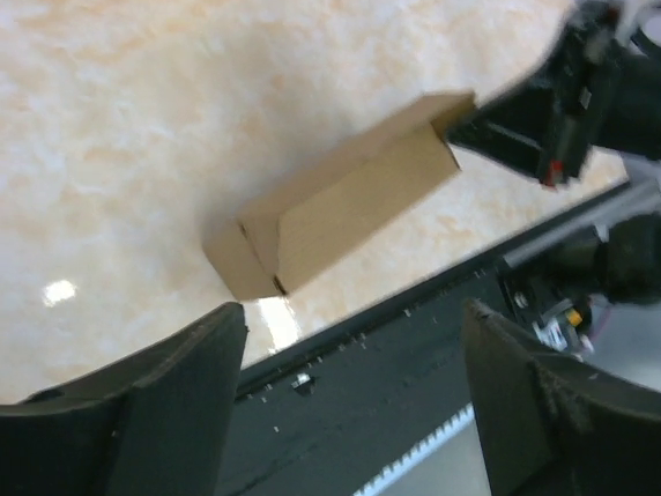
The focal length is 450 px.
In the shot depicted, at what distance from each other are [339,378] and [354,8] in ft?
1.14

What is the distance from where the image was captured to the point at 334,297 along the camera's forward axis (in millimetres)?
389

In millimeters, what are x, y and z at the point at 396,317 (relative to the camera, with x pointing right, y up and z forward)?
(62, -64, 416)

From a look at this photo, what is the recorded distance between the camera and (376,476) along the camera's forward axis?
0.38m

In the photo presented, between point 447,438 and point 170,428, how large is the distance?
15.31 inches

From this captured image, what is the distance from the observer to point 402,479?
0.39m

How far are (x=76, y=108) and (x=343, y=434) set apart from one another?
0.31m

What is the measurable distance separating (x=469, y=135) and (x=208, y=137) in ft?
0.65

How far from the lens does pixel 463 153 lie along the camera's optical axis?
0.49 metres

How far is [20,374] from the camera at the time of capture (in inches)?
10.92

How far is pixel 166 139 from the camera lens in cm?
33.6

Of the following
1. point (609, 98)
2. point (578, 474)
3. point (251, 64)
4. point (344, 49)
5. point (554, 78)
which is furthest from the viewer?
point (344, 49)

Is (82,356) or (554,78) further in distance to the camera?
(82,356)

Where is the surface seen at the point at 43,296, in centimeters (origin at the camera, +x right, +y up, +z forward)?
(-18.1, -3.1, 28.8)

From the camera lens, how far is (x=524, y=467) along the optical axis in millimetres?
91

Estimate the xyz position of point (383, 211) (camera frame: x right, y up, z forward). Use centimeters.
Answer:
(3.6, 2.5, 30.7)

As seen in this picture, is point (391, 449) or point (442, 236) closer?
point (391, 449)

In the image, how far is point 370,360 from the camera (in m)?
0.40

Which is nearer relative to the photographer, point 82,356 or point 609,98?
point 609,98

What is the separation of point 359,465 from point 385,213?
0.21 metres

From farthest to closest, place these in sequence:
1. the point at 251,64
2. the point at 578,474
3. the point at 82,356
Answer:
the point at 251,64 > the point at 82,356 > the point at 578,474

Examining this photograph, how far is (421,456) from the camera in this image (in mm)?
405

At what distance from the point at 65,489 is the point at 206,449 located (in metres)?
0.05
